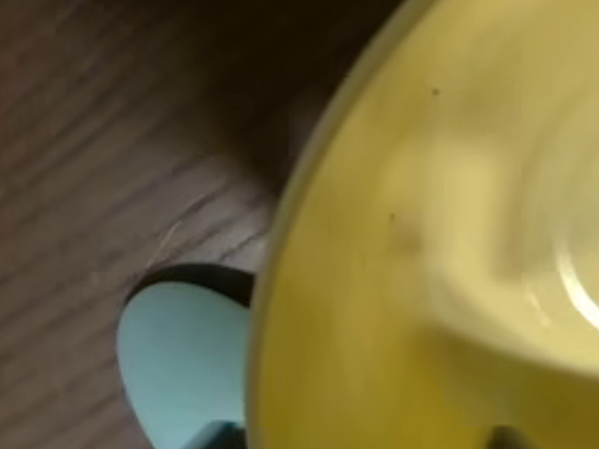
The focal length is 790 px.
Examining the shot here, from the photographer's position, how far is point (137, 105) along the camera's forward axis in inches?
4.40

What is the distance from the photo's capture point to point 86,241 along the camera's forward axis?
0.12m

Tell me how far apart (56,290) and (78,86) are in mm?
34

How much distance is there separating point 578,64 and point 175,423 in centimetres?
8.4

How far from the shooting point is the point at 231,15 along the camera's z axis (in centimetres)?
10.5

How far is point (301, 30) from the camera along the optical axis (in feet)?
0.34

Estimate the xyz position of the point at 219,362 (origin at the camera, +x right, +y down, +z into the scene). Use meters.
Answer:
(-0.012, 0.021, 0.123)

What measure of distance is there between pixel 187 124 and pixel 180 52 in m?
0.01

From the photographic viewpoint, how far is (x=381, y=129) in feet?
0.30

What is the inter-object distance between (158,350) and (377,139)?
0.06 meters

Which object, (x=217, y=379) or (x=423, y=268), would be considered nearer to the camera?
(x=423, y=268)

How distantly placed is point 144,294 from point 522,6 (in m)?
0.07

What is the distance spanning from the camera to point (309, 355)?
0.10 metres

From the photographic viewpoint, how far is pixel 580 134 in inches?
3.80

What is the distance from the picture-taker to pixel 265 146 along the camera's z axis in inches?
4.43

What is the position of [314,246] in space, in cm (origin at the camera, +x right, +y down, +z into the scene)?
(0.2, 0.2, 9.0)

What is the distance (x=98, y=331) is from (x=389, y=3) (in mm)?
69

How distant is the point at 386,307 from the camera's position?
0.10 metres

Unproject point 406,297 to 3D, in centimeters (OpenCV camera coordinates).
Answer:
(1.4, 1.0, 10.4)
